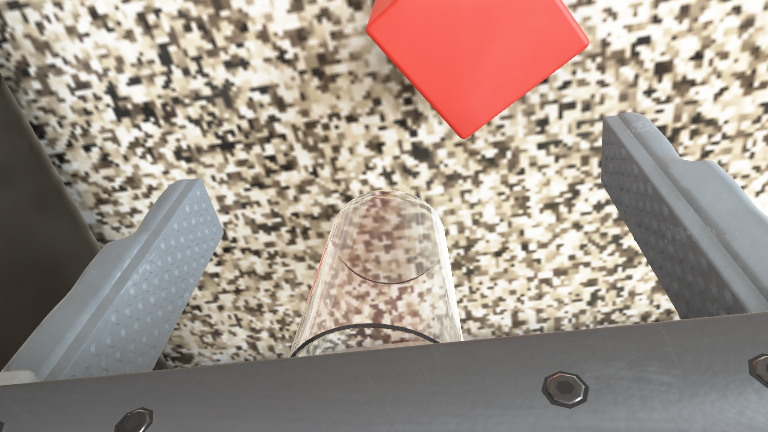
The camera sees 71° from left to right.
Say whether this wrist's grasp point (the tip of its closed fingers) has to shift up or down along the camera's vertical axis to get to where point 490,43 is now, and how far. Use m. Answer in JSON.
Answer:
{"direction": "up", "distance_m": 0.043}

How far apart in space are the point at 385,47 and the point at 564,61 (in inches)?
2.20

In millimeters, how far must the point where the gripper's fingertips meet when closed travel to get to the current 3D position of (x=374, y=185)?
100

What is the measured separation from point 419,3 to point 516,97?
0.043m

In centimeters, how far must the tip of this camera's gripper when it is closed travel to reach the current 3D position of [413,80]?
3.9

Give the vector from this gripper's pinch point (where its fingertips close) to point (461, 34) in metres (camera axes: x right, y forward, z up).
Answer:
(0.020, 0.012, 0.045)

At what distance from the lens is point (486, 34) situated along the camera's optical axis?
0.164 meters

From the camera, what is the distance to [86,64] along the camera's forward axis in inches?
8.95

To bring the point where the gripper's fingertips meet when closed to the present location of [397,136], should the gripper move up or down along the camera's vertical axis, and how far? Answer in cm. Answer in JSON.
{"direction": "up", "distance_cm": 2.5}

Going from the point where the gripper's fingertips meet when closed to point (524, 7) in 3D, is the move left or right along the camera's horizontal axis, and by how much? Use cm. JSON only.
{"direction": "right", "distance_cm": 3.8}

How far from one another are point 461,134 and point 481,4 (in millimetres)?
42

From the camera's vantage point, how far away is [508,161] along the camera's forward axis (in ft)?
0.793

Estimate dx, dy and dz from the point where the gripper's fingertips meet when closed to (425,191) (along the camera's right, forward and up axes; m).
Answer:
(0.016, 0.100, 0.001)

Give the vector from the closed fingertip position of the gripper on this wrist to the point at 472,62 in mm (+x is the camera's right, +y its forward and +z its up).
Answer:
(24, 16, 38)

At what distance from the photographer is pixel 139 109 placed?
23.7cm

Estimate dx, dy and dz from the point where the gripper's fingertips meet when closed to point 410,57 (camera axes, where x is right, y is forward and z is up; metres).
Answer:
(0.005, 0.016, 0.039)

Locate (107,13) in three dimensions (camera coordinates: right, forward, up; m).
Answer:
(-0.111, 0.215, 0.081)

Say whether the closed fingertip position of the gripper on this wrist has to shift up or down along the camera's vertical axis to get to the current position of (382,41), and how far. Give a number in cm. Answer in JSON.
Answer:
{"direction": "up", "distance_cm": 4.4}

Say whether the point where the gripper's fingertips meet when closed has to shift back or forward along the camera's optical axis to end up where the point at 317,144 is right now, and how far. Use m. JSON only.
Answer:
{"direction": "forward", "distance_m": 0.090}

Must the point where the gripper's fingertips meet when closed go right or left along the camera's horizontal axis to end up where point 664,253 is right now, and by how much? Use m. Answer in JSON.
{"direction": "right", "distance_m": 0.053}
